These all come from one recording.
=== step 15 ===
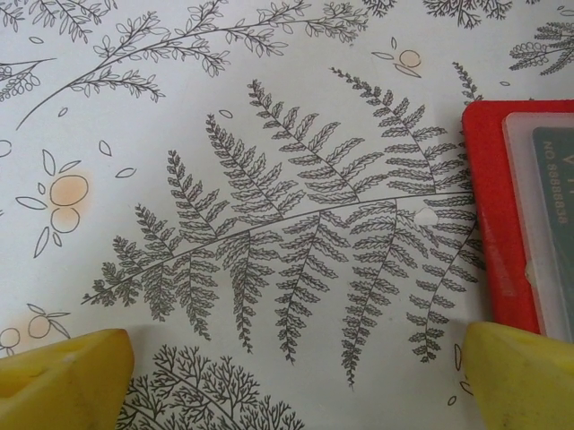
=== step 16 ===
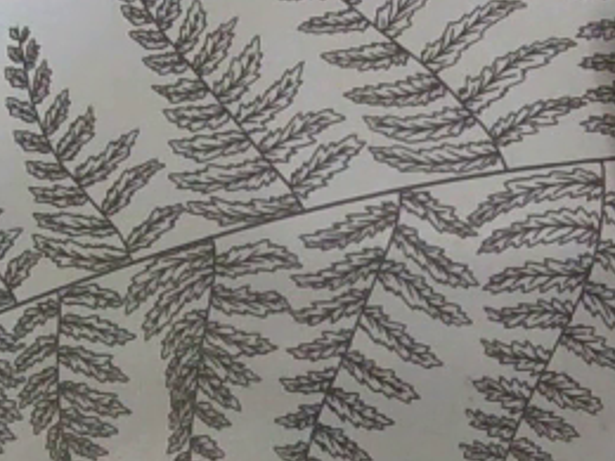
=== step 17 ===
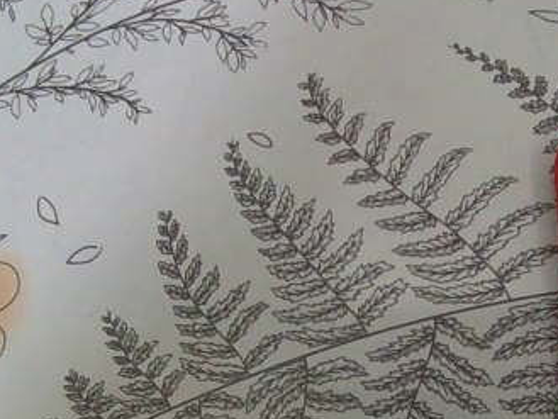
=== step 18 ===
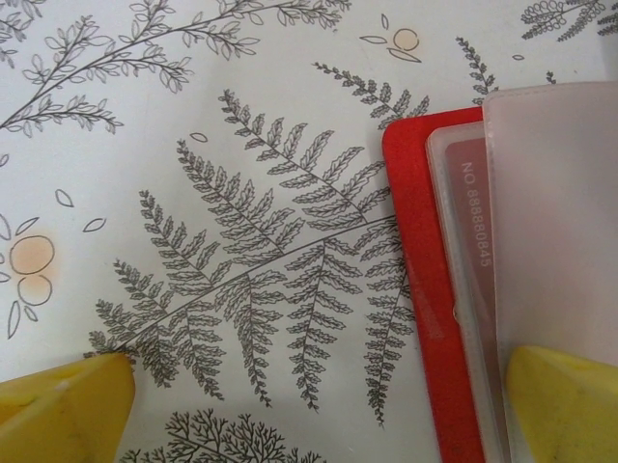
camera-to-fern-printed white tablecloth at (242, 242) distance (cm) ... 10.6
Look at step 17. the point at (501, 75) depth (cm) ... 12.1
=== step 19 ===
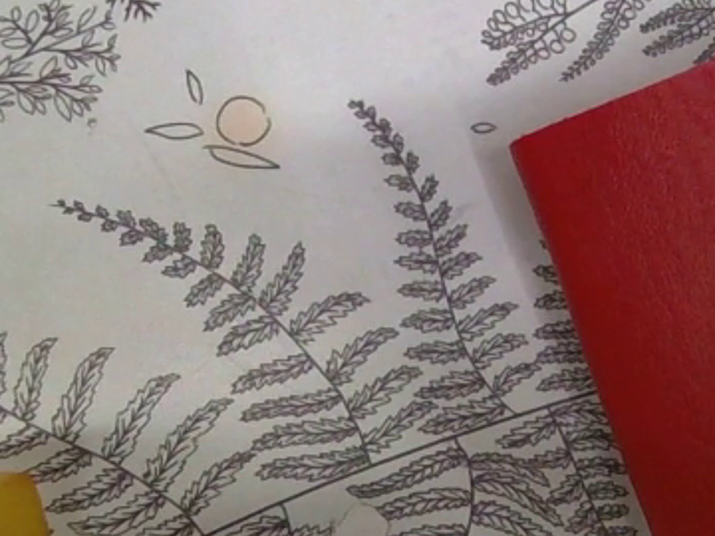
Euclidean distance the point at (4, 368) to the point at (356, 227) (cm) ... 5.2
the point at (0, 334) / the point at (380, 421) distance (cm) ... 5.4
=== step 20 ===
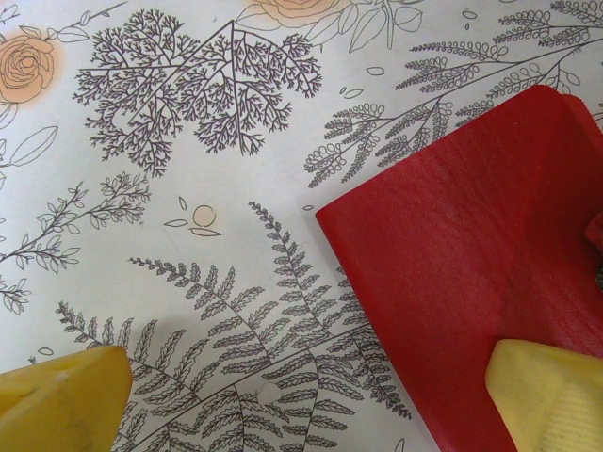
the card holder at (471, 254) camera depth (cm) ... 9.7
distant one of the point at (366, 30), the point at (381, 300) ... point at (366, 30)
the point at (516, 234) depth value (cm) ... 9.6
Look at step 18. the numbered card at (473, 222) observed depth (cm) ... 10.0
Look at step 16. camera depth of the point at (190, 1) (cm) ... 11.9
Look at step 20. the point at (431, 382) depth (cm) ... 9.6
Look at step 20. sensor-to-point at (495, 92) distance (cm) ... 11.2
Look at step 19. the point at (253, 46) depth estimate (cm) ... 10.9
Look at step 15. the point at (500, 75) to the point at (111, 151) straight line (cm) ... 13.7
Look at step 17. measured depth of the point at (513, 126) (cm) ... 11.8
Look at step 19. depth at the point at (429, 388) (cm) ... 10.7
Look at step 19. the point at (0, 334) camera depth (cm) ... 11.1
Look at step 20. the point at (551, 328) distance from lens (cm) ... 9.3
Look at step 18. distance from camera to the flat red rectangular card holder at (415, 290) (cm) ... 10.2
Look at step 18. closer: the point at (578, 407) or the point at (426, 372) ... point at (578, 407)
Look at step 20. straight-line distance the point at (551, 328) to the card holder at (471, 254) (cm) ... 2.7
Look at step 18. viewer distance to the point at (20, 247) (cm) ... 10.7
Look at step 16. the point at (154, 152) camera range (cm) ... 11.5
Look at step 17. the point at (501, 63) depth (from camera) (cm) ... 12.2
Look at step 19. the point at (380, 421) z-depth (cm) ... 10.7
